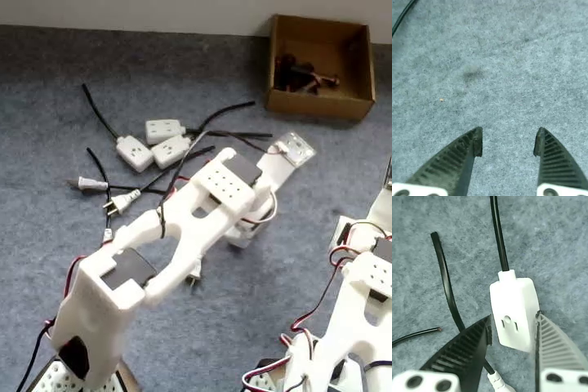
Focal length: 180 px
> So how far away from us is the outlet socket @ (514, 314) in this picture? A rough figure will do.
115 millimeters
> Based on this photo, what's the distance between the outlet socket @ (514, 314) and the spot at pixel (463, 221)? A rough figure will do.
75 millimeters
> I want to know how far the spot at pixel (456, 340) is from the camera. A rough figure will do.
103 millimeters
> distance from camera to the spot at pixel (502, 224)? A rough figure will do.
129 millimeters
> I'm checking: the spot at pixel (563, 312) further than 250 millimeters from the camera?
No
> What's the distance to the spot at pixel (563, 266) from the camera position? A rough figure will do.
132 millimeters
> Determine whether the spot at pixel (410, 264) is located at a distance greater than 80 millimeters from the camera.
Yes
